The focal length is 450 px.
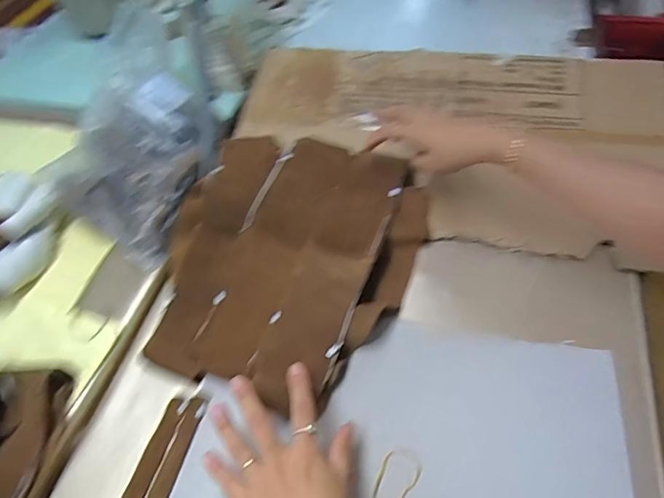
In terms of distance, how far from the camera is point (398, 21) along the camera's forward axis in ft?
2.843

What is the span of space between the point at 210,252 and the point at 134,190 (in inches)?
5.13

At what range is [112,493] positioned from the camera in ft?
1.394

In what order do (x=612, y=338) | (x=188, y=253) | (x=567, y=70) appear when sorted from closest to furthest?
(x=612, y=338)
(x=188, y=253)
(x=567, y=70)

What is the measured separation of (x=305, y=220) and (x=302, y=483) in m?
0.293

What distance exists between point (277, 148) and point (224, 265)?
189 millimetres

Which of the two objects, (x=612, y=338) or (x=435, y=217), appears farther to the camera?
(x=435, y=217)

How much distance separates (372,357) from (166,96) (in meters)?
0.420

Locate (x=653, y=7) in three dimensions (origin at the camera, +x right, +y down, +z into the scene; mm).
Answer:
(848, -637, 1186)

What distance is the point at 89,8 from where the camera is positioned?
771mm

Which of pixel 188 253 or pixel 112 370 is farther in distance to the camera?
pixel 188 253

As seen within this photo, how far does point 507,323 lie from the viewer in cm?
47.4

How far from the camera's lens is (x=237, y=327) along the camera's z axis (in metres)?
0.483

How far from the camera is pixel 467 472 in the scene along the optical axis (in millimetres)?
407

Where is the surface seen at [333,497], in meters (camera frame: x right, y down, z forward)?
(0.001, 0.184, 0.333)

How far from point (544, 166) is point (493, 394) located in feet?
0.738

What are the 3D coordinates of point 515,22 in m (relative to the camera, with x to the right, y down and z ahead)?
(0.312, -0.385, 0.763)

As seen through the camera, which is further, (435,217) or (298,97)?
(298,97)

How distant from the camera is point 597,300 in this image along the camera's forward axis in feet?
1.574

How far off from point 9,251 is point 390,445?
488mm

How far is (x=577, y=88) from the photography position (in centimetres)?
62.1

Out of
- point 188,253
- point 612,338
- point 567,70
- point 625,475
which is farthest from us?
point 567,70

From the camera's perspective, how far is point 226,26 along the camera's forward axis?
2.018 feet
